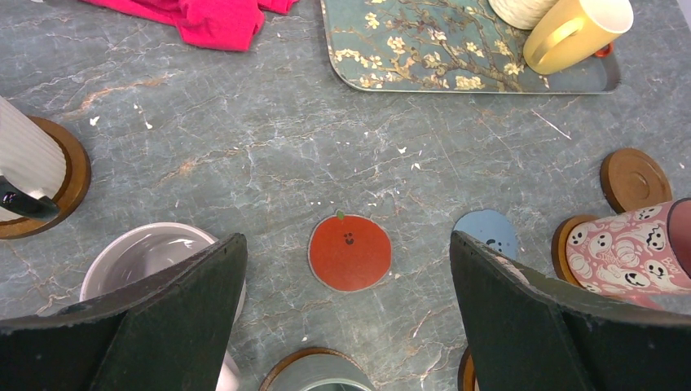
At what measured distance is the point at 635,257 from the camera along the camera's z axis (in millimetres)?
337

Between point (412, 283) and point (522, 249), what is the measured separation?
0.483ft

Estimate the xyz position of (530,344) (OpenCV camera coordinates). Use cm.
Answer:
(4.2, 3.5, 8.2)

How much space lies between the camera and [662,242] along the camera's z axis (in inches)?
12.25

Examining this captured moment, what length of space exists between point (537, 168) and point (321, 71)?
0.299m

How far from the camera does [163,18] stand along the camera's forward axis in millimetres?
373

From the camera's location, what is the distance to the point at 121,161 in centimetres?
33.0

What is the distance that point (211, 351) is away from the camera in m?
0.110

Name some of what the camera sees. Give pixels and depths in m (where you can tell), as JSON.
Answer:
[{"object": "yellow cup", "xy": [574, 32], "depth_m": 0.402}, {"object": "blue coaster", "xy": [486, 231], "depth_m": 0.405}, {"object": "pale cup", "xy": [136, 260]}, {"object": "brown coaster", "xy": [75, 175], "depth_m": 0.306}, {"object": "red coaster", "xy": [350, 252], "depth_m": 0.359}, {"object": "red cloth", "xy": [204, 20], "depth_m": 0.356}]

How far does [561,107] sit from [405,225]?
0.305 metres

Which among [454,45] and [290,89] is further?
[454,45]

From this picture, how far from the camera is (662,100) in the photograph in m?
0.554

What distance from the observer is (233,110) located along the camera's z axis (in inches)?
14.63

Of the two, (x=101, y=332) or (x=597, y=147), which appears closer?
(x=101, y=332)

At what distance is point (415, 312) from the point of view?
360 mm

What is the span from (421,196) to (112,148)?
12.48 inches

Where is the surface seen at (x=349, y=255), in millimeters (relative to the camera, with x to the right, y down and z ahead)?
(-1, 60, 359)

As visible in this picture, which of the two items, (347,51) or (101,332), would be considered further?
(347,51)
